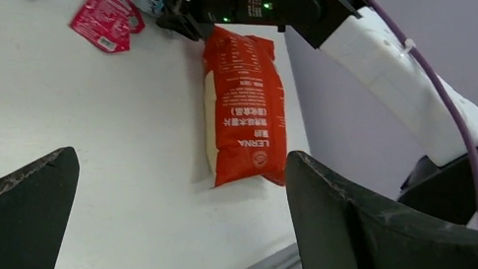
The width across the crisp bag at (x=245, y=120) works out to 12.9 cm.
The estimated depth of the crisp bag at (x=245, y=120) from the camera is 58.2 cm.
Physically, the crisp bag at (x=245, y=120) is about 22.3 cm in length.
